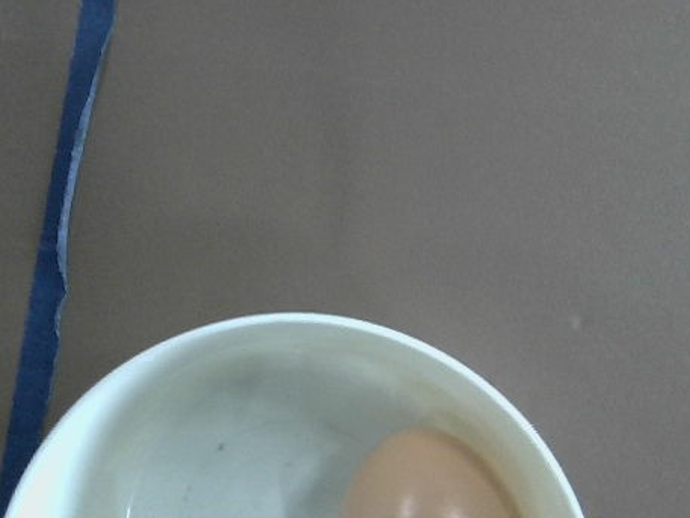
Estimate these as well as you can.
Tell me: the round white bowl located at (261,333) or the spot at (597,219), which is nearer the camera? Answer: The round white bowl located at (261,333) is closer.
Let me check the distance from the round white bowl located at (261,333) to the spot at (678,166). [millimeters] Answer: About 122 mm.
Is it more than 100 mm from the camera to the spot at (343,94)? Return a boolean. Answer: True
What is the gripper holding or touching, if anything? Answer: Nothing that can be seen
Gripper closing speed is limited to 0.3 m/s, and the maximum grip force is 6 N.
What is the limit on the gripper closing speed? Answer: The gripper closing speed is limited to 0.3 m/s.
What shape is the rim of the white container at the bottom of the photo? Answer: The rim is round.
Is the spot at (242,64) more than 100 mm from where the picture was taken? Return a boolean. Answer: True
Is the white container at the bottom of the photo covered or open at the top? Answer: It is open at the top.
